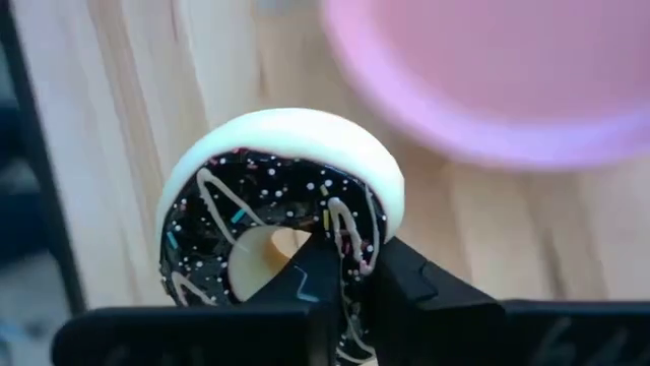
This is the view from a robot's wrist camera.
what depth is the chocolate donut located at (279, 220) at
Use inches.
3.4 inches

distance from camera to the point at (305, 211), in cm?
8.3 centimeters

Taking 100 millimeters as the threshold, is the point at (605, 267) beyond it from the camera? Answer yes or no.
yes

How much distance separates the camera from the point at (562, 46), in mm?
171 millimeters

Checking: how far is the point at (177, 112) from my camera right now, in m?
0.223 meters

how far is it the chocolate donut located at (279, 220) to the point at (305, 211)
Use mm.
7 millimeters

